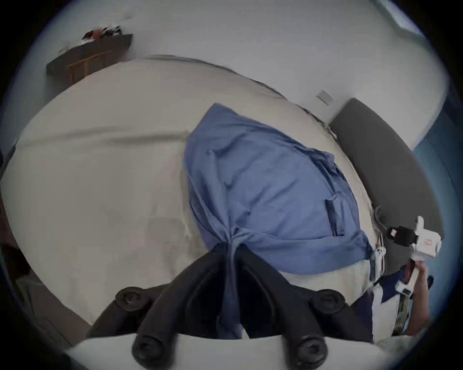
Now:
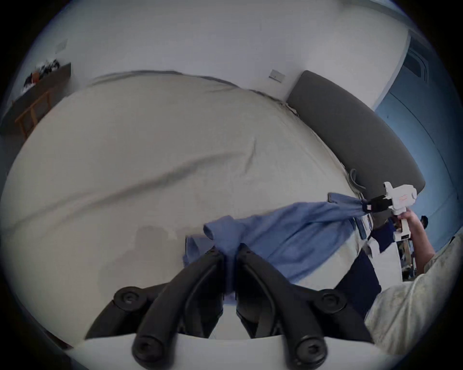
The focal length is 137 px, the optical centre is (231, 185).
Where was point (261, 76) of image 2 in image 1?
[309, 94]
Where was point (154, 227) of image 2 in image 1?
[169, 177]
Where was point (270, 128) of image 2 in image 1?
[308, 141]
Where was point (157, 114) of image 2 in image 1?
[206, 94]
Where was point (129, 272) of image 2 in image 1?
[121, 209]
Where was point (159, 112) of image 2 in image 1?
[207, 94]
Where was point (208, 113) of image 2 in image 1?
[253, 109]
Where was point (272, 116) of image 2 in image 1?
[312, 133]
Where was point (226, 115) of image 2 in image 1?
[269, 116]
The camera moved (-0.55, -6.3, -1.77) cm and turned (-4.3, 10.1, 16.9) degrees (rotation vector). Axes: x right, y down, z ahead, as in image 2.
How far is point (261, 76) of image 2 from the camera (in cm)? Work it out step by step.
Match in image 1: (309, 94)
Lens distortion: too large to triangulate
Estimated depth ≈ 108.2 cm
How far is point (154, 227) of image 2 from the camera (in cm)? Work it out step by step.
Match in image 1: (169, 177)
Lens distortion: too large to triangulate
Estimated depth ≈ 20.1 cm
